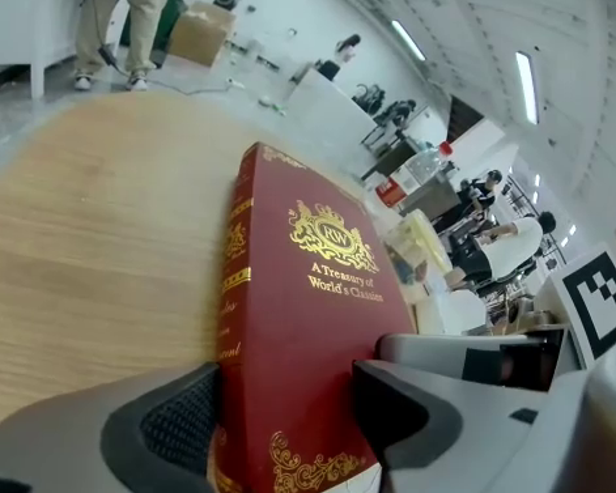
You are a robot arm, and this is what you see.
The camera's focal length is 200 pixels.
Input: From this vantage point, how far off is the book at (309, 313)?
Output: roughly 9.9 cm
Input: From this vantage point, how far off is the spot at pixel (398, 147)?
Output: roughly 207.6 cm
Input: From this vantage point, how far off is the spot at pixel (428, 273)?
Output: roughly 36.4 cm
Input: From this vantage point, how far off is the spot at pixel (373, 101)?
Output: roughly 380.1 cm
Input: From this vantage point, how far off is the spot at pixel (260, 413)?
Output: roughly 5.8 cm
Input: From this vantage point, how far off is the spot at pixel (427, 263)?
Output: roughly 35.2 cm
